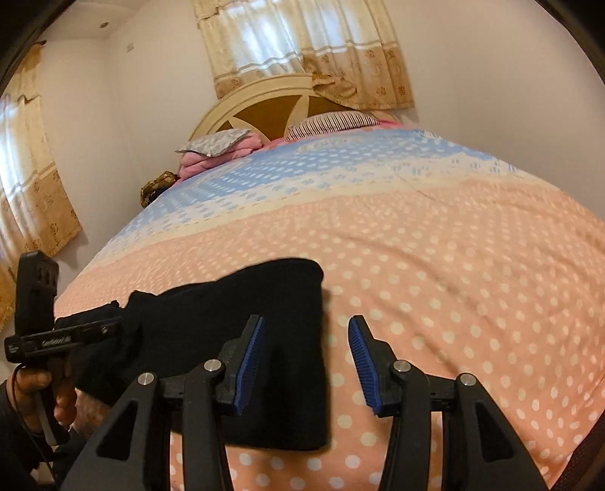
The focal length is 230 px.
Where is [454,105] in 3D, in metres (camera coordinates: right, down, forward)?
(1.286, -1.327, 1.343)

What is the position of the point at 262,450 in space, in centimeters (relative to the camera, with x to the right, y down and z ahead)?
(-2.7, 12.5, 11.3)

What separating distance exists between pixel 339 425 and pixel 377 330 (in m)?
0.073

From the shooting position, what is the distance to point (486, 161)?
44.6 centimetres

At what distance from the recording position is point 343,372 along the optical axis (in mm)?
141

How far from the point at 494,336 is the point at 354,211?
0.251 meters

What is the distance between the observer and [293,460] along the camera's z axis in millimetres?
104

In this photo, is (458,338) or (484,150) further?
(484,150)

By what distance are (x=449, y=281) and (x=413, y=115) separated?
198.7 cm

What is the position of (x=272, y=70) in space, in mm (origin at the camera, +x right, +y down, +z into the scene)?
(-248, -1493, 1366)

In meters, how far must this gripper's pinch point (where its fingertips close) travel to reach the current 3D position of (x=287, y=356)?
0.024

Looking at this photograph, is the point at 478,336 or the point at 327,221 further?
the point at 327,221

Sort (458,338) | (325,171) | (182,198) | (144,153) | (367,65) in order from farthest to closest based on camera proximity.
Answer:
1. (144,153)
2. (367,65)
3. (182,198)
4. (325,171)
5. (458,338)

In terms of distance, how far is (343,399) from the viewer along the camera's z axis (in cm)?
12.5

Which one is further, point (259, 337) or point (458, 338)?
point (458, 338)

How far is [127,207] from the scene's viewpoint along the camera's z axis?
165.2 centimetres

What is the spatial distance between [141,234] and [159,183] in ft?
4.105

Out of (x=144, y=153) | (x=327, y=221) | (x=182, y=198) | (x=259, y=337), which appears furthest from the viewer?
(x=144, y=153)

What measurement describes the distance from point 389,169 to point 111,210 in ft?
6.903

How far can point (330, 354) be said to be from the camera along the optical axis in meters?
0.154

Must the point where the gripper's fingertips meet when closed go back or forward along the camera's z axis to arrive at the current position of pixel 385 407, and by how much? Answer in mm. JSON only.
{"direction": "back", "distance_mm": 62}

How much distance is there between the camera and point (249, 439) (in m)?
0.109

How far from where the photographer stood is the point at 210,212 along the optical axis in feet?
1.835

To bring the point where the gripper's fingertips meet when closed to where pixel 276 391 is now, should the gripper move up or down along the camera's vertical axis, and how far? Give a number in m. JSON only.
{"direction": "down", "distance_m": 0.038}

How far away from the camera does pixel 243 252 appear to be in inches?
11.91

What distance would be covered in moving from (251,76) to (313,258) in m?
1.900

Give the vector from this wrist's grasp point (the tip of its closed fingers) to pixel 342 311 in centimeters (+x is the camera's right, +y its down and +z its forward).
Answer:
(2.8, 0.3, 4.6)
